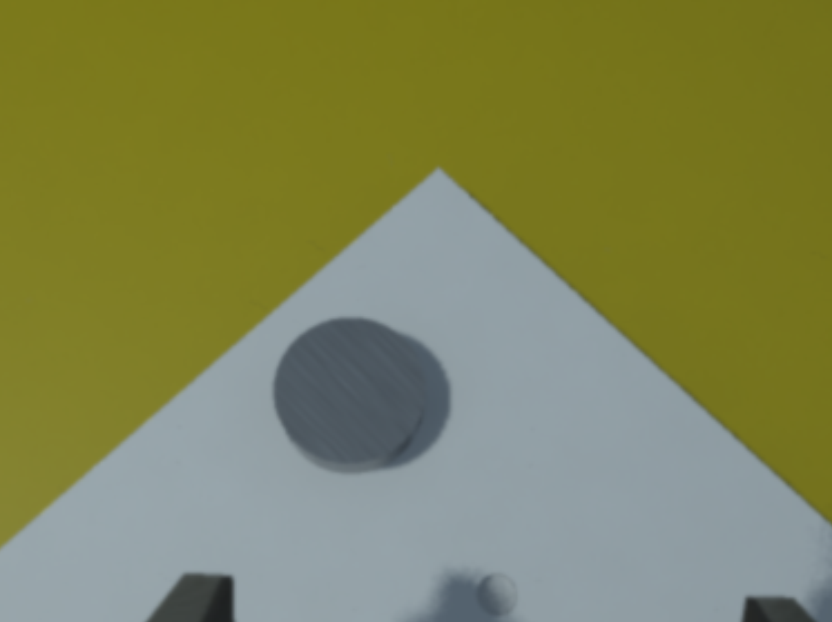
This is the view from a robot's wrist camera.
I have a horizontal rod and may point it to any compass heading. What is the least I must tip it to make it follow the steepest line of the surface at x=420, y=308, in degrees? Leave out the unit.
0
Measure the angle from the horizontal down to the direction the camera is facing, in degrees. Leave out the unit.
69
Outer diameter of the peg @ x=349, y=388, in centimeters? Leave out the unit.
4
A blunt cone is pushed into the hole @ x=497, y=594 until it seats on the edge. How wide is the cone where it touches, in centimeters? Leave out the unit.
1
